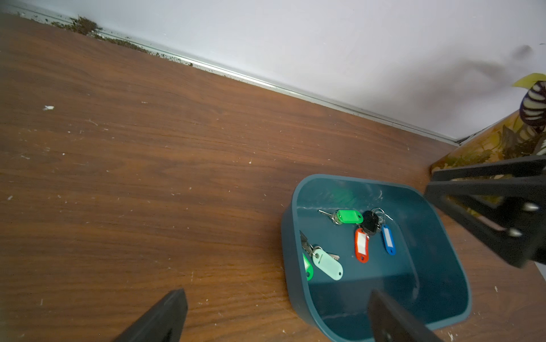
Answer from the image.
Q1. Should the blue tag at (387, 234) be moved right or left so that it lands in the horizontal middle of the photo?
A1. left

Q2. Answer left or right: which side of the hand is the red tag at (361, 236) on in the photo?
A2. right

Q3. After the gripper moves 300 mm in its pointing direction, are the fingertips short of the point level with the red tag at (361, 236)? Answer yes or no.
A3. no

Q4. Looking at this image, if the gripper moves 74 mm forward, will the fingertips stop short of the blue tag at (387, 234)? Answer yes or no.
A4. yes

